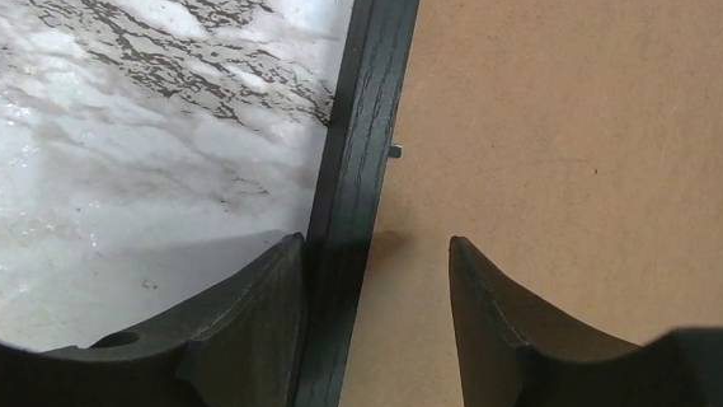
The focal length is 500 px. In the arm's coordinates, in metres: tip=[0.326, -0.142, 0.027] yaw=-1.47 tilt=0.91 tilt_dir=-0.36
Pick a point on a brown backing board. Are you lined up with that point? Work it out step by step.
Brown backing board: pixel (599, 121)
Where the gripper would land if it went straight down: (374, 246)
Gap right in the image ≈ 0.103 m
Gap up in the image ≈ 0.040 m
Image right, in the arm's axes = (cos(yaw), sin(yaw)) = (cos(-1.47), sin(-1.47)) = (0.101, -0.995)
Image up, in the arm's axes = (-sin(yaw), cos(yaw)) = (0.995, 0.101)
Move = gap right · image right + gap up · image up = 0.103 · (0.101, -0.995) + 0.040 · (0.995, 0.101) = (0.050, -0.098) m
Goal = tip + move = (0.326, -0.142) + (0.050, -0.098) = (0.376, -0.240) m
Distance to move = √(0.050² + (-0.098)²) = 0.110 m
Lined up (within 0.02 m)? 0.110 ≥ 0.02, so no
